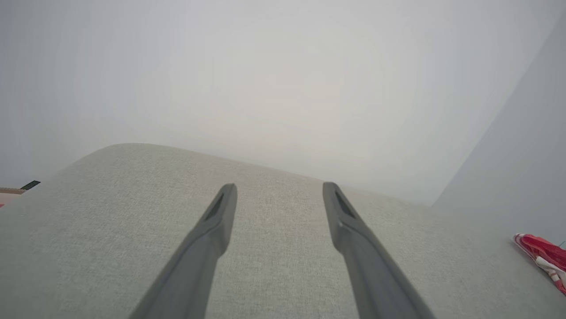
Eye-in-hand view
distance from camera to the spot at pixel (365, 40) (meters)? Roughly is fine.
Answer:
Somewhere near 0.50m.
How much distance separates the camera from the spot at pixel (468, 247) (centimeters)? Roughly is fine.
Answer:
Roughly 36cm.
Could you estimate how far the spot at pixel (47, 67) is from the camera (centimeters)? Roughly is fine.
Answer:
Maybe 53cm.
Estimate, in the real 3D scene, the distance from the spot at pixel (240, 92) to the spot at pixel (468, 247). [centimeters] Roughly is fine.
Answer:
I'd say 58cm.
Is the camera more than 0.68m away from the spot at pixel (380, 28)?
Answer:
No
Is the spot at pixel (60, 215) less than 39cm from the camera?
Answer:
Yes
